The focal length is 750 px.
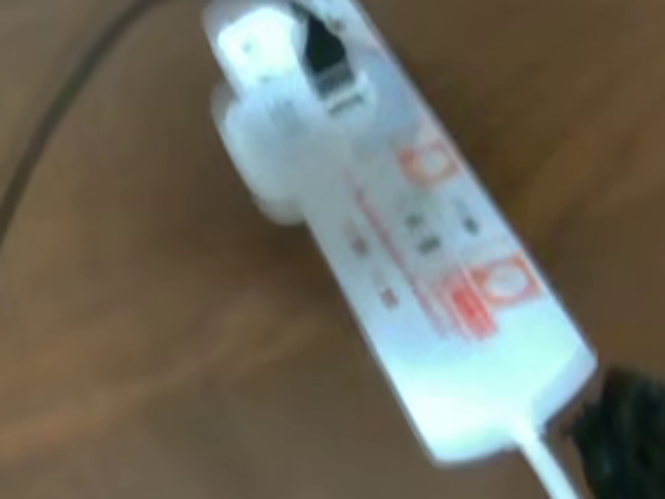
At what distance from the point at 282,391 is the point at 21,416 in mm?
111

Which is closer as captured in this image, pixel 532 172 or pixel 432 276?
pixel 432 276

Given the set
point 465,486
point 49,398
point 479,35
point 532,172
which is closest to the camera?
point 465,486

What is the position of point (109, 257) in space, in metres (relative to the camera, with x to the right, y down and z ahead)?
(-0.100, 0.004, 0.328)

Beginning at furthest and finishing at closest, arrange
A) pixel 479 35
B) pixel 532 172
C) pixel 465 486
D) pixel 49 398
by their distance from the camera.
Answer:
pixel 479 35
pixel 532 172
pixel 49 398
pixel 465 486

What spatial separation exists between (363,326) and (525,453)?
0.071 m

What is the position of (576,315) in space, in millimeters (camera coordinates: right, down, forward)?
(88, 24, 305)

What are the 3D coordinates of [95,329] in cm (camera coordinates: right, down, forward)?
(-10.2, 3.5, 31.7)

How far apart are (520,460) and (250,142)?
0.487ft

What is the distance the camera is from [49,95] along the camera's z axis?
0.364m

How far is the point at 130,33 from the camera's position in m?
0.374

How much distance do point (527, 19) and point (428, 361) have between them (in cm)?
17.3

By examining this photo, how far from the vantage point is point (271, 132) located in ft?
0.906

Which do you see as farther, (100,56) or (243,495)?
(100,56)

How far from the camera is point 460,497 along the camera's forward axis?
0.286 metres

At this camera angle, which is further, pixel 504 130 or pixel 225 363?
pixel 504 130

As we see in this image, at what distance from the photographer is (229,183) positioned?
13.29 inches

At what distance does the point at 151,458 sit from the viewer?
29.6cm

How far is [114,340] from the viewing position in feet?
1.031

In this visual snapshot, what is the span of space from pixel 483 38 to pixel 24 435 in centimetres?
26.8

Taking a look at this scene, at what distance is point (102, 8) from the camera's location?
1.253 ft

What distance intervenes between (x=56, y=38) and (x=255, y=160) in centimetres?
17.7

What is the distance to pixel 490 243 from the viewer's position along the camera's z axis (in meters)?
0.292
